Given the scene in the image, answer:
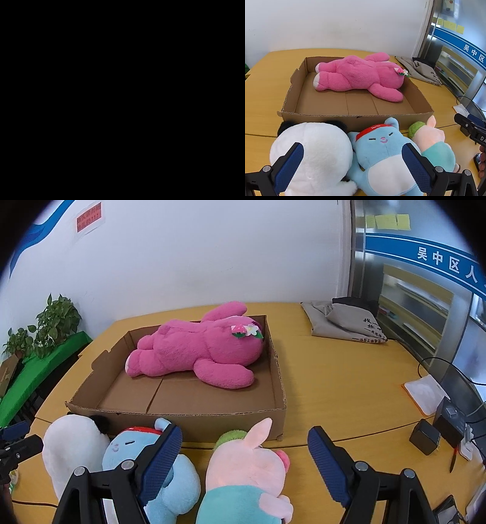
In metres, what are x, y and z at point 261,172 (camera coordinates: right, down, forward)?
(-0.068, 0.048, 0.043)

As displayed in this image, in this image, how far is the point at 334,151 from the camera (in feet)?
0.541

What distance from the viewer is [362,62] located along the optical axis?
438mm

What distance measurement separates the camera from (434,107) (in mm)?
536

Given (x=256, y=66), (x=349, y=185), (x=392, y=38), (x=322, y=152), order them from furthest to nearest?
(x=392, y=38) > (x=256, y=66) > (x=349, y=185) > (x=322, y=152)

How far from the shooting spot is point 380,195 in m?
0.155

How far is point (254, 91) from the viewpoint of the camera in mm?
342

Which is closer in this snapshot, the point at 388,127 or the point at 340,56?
the point at 388,127

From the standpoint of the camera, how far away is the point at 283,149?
14.4cm

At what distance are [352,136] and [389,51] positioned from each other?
0.948 m

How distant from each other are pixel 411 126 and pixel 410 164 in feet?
0.873

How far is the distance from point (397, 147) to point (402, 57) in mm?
931

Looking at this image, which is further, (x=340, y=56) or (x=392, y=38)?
(x=392, y=38)

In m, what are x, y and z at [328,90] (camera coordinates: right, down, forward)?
(-0.137, -0.028, 0.431)

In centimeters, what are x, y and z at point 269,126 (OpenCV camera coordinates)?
(-28.3, 7.9, 25.8)

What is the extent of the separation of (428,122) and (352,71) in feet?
0.977

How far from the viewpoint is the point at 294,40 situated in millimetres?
746

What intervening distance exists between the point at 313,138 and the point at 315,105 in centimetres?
21.7

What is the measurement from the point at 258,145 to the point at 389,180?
1.101 ft

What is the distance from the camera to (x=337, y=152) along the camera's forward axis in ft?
0.548

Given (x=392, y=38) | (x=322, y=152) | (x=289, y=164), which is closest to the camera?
(x=289, y=164)

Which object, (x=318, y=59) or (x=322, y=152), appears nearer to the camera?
(x=322, y=152)

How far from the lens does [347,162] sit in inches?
6.93
